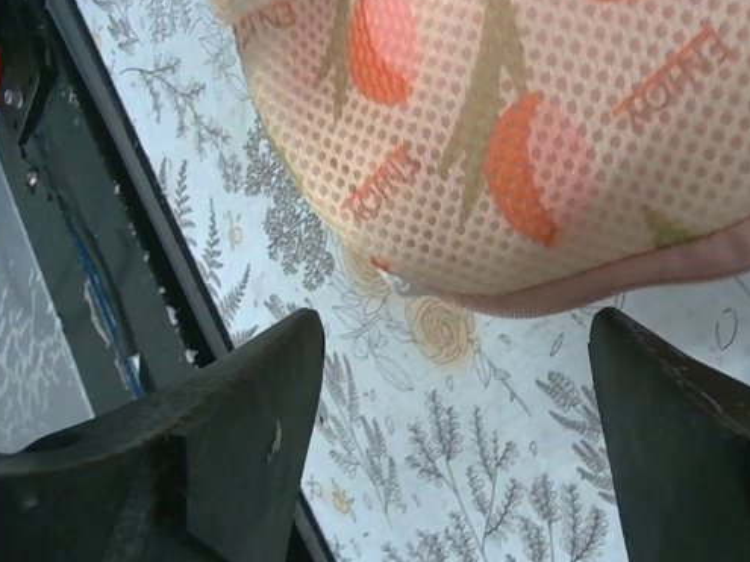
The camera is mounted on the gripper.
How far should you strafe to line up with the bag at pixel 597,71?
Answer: 2.6 centimetres right
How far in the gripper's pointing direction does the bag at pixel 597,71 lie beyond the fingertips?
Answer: roughly 2.0 centimetres
